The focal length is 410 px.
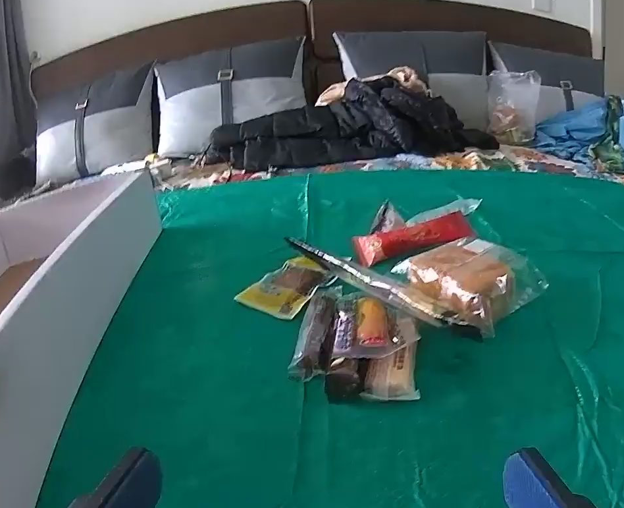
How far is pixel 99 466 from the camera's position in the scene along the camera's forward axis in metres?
0.227

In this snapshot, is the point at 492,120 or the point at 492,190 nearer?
the point at 492,190

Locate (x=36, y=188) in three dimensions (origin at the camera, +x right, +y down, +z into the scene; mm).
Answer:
(-1118, -324, 1375)

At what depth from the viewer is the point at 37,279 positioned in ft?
0.874

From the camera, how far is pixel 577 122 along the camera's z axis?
131.2cm

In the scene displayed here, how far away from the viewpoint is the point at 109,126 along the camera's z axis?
1.394 meters

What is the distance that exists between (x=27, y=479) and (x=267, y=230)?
41.1 cm

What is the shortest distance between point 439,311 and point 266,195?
0.449 m

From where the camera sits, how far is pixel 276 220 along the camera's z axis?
1.877 feet

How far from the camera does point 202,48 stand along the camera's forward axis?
1.454 meters

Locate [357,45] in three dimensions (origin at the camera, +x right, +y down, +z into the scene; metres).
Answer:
(0.159, -0.800, 1.388)

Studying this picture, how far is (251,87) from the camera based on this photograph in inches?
53.99

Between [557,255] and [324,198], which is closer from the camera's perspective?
[557,255]

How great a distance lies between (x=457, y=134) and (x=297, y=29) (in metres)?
0.764

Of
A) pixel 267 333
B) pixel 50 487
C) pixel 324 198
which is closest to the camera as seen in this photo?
pixel 50 487

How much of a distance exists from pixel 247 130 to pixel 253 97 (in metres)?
0.248

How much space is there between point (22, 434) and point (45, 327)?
0.285ft

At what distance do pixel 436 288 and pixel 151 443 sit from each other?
251 millimetres

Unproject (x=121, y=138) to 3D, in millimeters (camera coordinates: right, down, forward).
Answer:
(-729, -476, 1411)

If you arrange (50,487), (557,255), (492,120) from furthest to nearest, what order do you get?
(492,120), (557,255), (50,487)

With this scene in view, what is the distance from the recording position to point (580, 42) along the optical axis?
140.2 cm

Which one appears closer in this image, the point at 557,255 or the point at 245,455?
the point at 245,455

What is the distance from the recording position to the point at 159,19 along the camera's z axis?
4.762 feet
